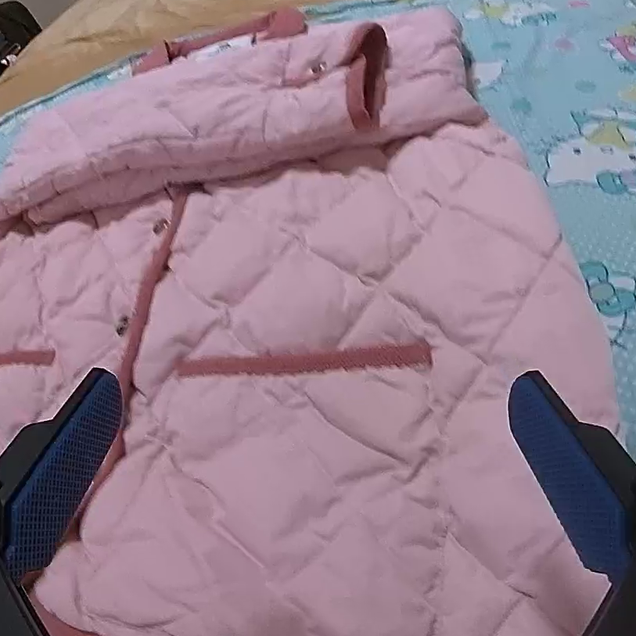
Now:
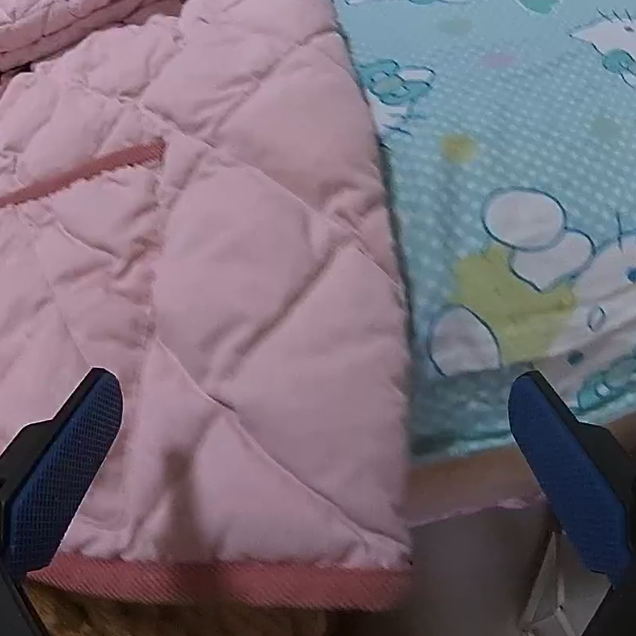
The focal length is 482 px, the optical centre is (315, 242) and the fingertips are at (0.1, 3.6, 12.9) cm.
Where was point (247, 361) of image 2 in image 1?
[545, 563]
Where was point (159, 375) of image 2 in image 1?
[467, 573]
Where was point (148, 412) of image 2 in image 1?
[464, 603]
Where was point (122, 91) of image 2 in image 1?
[365, 271]
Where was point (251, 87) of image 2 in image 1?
[515, 305]
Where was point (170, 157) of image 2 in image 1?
[440, 364]
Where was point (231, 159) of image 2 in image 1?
[509, 382]
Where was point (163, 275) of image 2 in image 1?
[459, 487]
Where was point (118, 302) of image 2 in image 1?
[416, 508]
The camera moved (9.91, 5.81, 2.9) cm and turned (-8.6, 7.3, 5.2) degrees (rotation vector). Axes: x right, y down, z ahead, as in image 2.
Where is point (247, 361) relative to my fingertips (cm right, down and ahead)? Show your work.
In image 1: (545, 563)
Lens distortion: too large to triangulate
Depth by eye ≈ 13.7 cm
Right of the camera = (x - centre x) · depth / focal length = (247 - 315) · 13.7 / 482 = -1.9 cm
Down from the camera = (y - centre y) · depth / focal length = (361 - 242) · 13.7 / 482 = 3.4 cm
From the fingertips = (right, down, depth) - fingertips = (-1.9, 3.4, 13.7) - (0.1, 3.6, 12.9) = (-2.0, -0.2, 0.8) cm
Would closing now pinch that exact spot? maybe
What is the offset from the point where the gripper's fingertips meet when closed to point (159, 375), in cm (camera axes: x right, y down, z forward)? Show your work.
In image 1: (467, 573)
Lens distortion: too large to triangulate
Depth by eye ≈ 14.3 cm
Right of the camera ≈ -4.9 cm
Down from the camera ≈ 4.2 cm
From the fingertips = (right, down, depth) - fingertips = (-4.9, 4.2, 14.3) - (0.1, 3.6, 12.9) = (-5.0, 0.6, 1.4) cm
Would closing now pinch that exact spot? no
